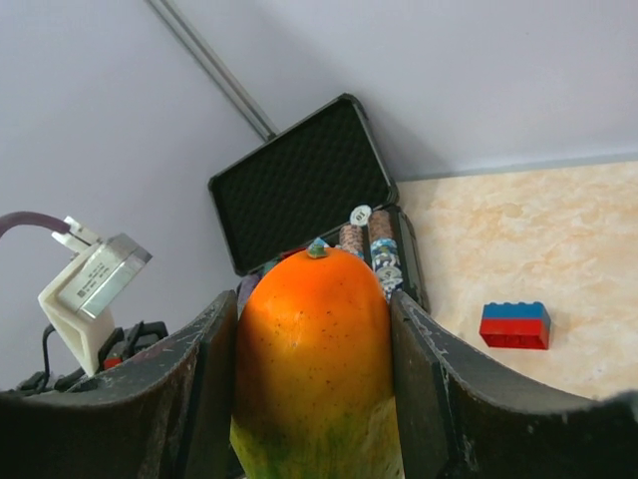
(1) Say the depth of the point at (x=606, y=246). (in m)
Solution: 0.480 metres
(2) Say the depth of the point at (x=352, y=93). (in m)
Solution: 0.742 metres
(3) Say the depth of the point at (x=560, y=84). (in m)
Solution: 0.544 metres
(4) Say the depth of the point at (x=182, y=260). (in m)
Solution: 0.826 metres
